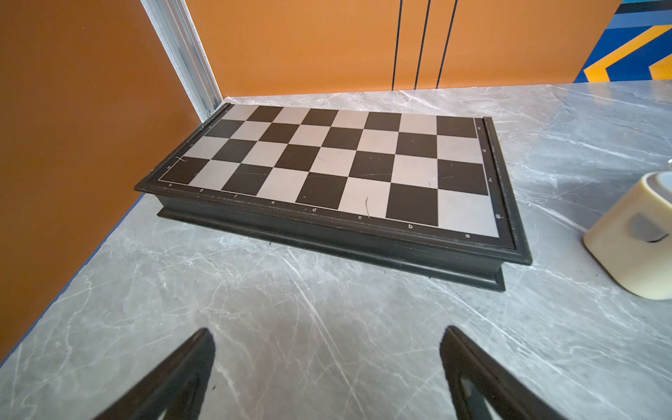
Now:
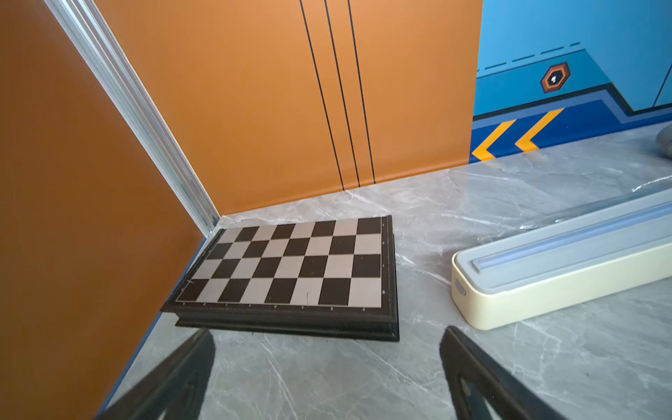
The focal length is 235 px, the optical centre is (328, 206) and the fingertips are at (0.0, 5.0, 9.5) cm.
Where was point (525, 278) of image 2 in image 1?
out of view
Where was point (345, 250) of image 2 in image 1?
[423, 151]
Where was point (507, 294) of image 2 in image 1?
out of view
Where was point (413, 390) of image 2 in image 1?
[535, 366]
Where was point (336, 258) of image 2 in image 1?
[408, 160]
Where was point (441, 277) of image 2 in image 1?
[561, 215]
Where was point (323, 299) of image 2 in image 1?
[393, 212]
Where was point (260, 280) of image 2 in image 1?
[289, 172]
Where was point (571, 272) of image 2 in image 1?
out of view
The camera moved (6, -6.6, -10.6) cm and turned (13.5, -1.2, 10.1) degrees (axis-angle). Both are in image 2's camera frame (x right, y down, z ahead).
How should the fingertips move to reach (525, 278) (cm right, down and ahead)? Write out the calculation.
In image 1: out of view, so can't triangulate
Estimated depth: about 20.9 cm
Right of the camera: about 17.5 cm
Down from the camera: about 6.0 cm
Offset = (right, down, depth) - fingertips = (17.5, 6.0, 20.9) - (0.0, 5.0, 9.5) = (17.5, 1.0, 11.4) cm
Would closing now pinch that exact spot? no
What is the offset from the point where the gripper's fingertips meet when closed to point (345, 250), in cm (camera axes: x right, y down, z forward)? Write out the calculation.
In image 1: (423, 151)
Lens distortion: small
Corrected for the turn = (423, 151) rotated by (-13.5, 1.2, -10.1) degrees = (419, 191)
Shift in x = 419 - 345 = 74 px
Pixels from centre = 419 - 328 = 91 px
Depth = (focal length * move right - pixels from centre * move ahead) / shift = (235 * 6 - 91 * (-10.6)) / 74 = (1410 - (-964.6)) / 74 = 2374.6 / 74 = 32.1 cm
Right of the camera: about 2.3 cm
Down from the camera: about 5.6 cm
Offset = (right, down, depth) - fingertips = (2.3, 5.6, 32.1) - (0.0, 5.0, 9.5) = (2.3, 0.6, 22.6) cm
Would closing now pinch that exact spot? no
